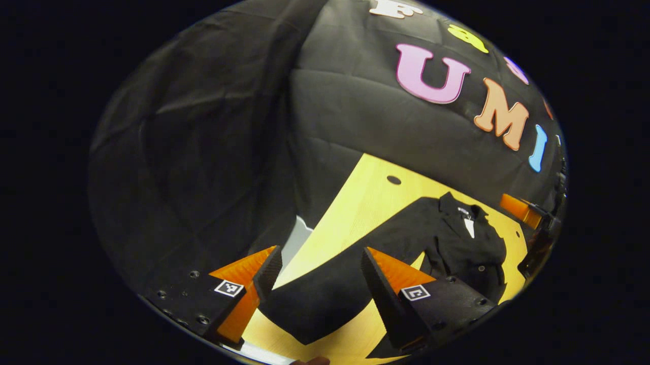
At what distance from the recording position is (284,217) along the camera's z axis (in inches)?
33.11

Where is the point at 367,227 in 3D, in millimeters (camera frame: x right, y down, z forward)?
(83, 96, 298)

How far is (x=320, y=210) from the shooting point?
92.7 cm

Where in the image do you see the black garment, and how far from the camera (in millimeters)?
[457,238], 234 millimeters

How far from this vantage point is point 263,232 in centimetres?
66.5

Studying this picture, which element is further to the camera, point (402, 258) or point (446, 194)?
point (446, 194)

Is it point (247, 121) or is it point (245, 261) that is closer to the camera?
point (245, 261)

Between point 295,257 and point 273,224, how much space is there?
57.1 cm

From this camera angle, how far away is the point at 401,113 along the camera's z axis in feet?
1.72

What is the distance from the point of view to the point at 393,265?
0.322 feet

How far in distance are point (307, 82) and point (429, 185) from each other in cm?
69.1

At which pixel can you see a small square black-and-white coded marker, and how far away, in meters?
(228, 288), 0.057 meters

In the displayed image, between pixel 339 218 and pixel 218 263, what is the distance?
0.46m

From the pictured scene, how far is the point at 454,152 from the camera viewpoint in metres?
0.50

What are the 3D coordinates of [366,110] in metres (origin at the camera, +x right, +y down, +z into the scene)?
(0.166, -0.336, 0.570)

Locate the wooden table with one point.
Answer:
[365, 197]

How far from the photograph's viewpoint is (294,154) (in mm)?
789

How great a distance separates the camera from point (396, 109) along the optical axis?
1.719 ft

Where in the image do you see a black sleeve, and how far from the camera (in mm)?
(325, 284), 187 mm

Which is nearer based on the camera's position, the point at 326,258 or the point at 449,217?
the point at 326,258

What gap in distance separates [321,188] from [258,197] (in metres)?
0.35
